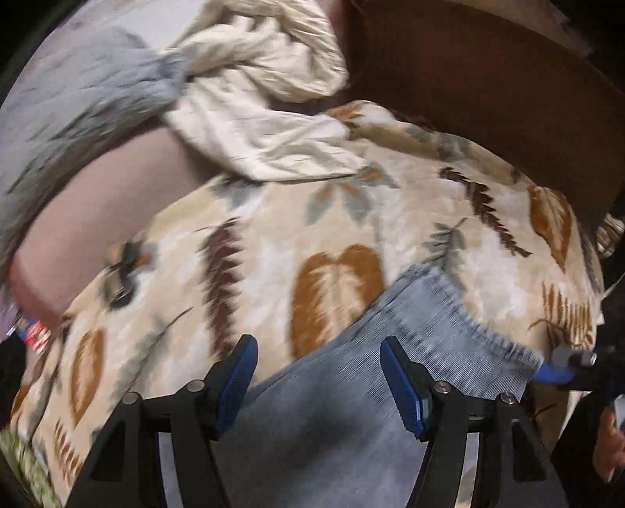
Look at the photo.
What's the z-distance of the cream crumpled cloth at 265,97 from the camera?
Approximately 36.7 centimeters.
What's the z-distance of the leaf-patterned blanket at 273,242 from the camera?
Approximately 28.6 centimeters.
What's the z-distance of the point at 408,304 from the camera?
Approximately 19.8 centimeters.
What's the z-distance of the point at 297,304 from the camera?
Approximately 24.5 centimeters.
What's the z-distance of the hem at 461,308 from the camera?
Approximately 19.7 centimeters.
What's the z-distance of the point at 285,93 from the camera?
Approximately 36.4 centimeters.
